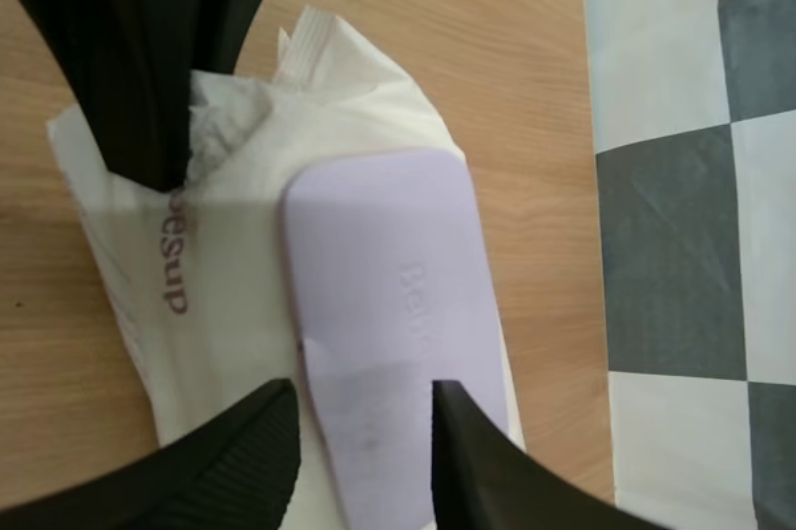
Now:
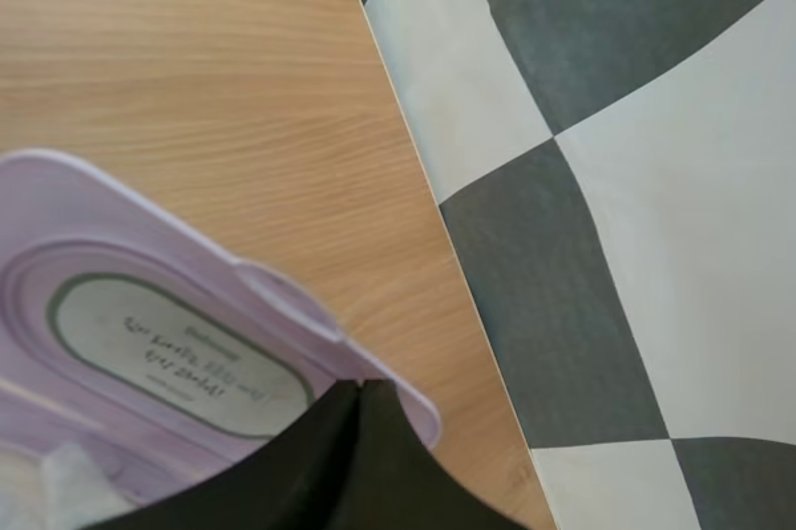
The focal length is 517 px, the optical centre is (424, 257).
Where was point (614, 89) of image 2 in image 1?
out of view
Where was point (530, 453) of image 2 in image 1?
[608, 374]
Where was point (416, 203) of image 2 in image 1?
[582, 146]
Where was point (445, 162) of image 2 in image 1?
[616, 120]
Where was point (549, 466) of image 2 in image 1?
[622, 387]
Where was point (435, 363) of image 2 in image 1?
[566, 274]
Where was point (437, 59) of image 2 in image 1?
[643, 33]
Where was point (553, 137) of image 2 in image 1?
[730, 123]
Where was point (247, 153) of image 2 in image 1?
[488, 53]
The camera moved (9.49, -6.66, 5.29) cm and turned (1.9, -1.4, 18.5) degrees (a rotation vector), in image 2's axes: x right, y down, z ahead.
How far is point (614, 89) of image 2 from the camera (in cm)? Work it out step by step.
Same point in image 1: out of view, so can't triangulate
Estimated depth ≈ 23.1 cm
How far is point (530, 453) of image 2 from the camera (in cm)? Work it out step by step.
Same point in image 1: (608, 374)
Lens distortion: small
Corrected for the turn = (608, 374) rotated by (-1.9, 1.4, -18.5) degrees = (654, 325)
Shift in y = 325 − 453 = -128 px
Pixels from centre = 325 − 257 = 68 px
Depth = (focal length × move down − pixels from centre × move ahead) ÷ shift = (517 × (-6.66) − 68 × 5.29) ÷ (-128) = (-3443.22 − 359.72) ÷ (-128) = -3802.94 ÷ (-128) = 29.7 cm
